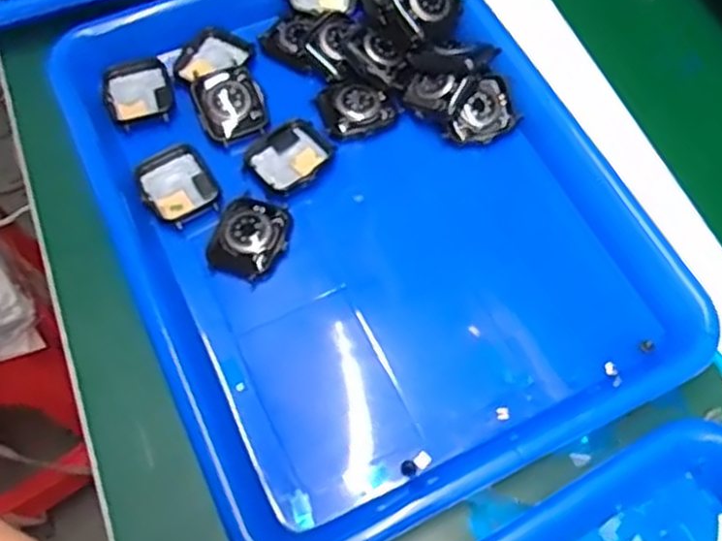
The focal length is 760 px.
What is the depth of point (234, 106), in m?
0.431
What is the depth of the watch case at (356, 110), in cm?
44.1
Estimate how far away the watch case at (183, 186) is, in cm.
41.9
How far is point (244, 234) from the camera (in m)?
0.398
